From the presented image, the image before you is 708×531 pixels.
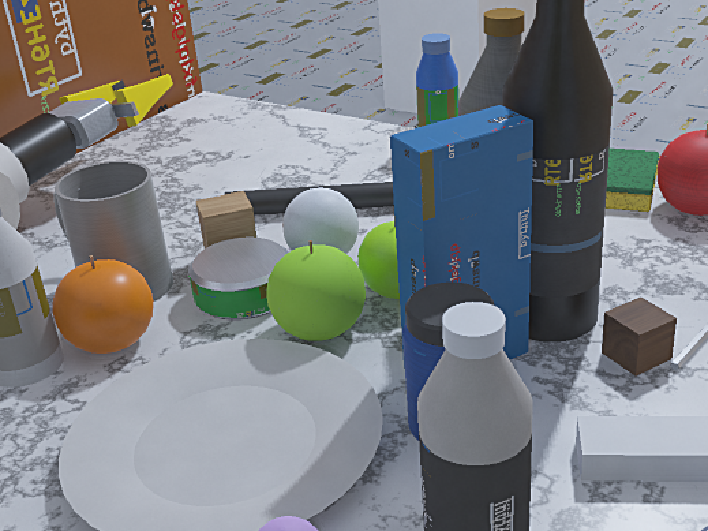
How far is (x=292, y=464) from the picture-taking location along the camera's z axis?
610 mm

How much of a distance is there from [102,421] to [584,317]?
357mm

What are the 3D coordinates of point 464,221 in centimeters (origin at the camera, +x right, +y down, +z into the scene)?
(7.3, -2.9, 61.7)

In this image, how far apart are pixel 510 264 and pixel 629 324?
0.096 m

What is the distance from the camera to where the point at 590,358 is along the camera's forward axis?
69.0 centimetres

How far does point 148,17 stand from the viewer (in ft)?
3.850

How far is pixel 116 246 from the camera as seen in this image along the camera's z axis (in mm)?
770

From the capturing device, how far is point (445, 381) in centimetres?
45.5

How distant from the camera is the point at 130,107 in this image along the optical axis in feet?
3.152

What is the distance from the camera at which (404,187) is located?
0.609m

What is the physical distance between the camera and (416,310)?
0.581 m

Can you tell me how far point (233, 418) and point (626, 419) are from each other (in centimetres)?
26.5

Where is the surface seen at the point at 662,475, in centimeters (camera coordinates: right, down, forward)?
(19.0, 12.9, 57.1)

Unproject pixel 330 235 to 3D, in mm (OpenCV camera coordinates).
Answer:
(-19, -25, 802)

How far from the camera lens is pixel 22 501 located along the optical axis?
1.992ft
